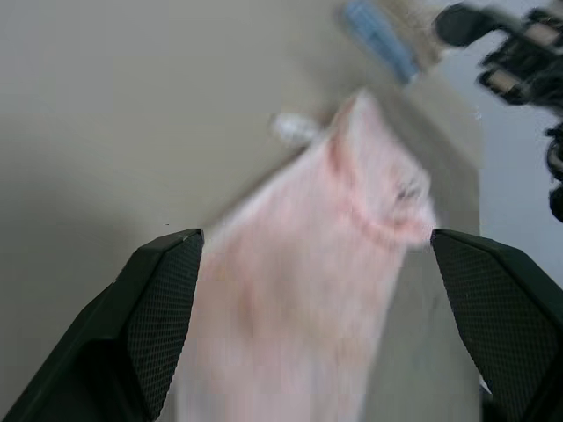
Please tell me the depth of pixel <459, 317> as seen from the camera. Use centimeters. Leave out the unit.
8.8
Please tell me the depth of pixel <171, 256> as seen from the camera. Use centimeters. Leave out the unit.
7.8
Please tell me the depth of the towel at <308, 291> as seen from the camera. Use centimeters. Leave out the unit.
20.4
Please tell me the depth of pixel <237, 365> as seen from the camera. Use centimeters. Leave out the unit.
15.6
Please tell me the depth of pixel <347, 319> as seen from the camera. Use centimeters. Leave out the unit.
21.1
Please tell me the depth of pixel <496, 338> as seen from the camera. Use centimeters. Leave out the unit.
7.2
